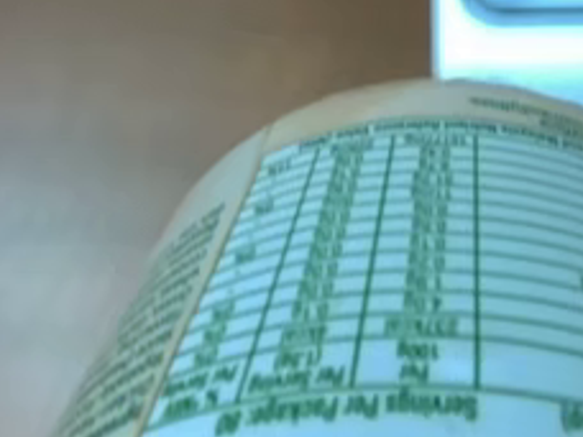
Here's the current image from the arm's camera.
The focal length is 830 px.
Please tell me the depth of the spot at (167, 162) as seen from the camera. 0.370 metres
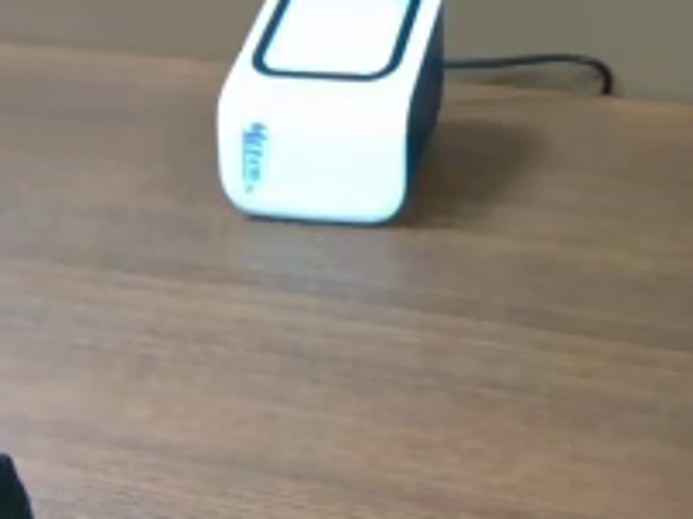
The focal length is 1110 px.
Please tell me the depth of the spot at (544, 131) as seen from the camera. 0.590 metres
